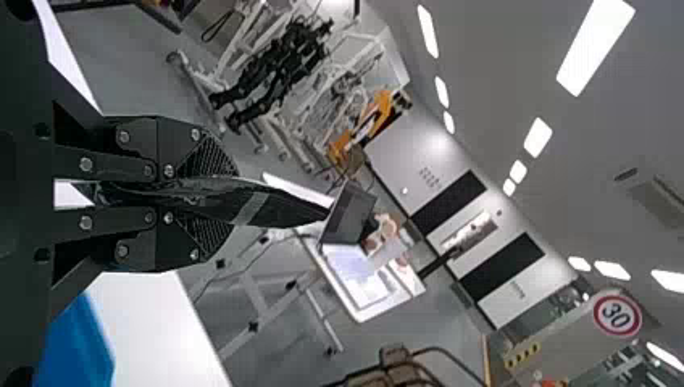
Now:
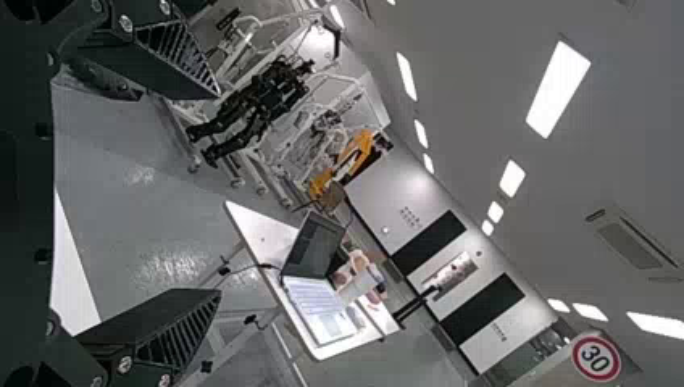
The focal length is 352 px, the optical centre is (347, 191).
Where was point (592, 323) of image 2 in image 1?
[613, 281]
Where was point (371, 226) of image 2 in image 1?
[391, 188]
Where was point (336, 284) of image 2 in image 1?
[367, 250]
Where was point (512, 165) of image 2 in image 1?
[539, 123]
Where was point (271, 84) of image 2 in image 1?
[291, 47]
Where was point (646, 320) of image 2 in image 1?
[671, 279]
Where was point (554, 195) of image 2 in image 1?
[581, 155]
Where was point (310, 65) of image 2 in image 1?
[330, 25]
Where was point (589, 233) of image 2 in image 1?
[618, 192]
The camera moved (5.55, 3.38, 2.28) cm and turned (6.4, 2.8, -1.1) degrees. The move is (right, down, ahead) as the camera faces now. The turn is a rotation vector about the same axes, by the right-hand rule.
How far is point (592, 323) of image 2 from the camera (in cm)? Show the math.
Same point in image 1: (613, 281)
Lens distortion: small
Without the rotation = (613, 281) rotated by (-6.4, -2.8, 1.1) degrees = (594, 325)
Disparity in x = 594 - 592 = 2 px, too small to triangulate
Depth ≈ 669.6 cm
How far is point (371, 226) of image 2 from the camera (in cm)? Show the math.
Same point in image 1: (391, 188)
Lens distortion: small
Without the rotation = (391, 188) rotated by (-6.4, -2.8, 1.1) degrees = (373, 228)
Disparity in x = 373 - 371 = 2 px, too small to triangulate
Depth ≈ 922.7 cm
